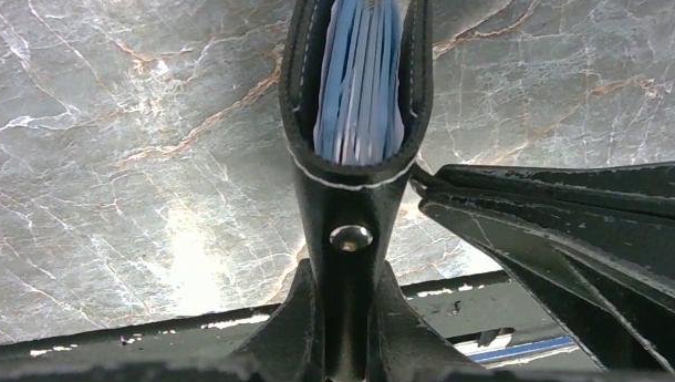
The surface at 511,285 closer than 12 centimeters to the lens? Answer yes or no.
no

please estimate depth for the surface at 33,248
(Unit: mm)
roughly 168 millimeters

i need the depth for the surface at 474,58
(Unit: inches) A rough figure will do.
roughly 6 inches

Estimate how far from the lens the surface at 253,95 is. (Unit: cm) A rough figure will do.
roughly 15 centimeters

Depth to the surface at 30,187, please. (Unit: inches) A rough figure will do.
roughly 6 inches

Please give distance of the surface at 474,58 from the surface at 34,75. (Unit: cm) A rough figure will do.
roughly 13 centimeters

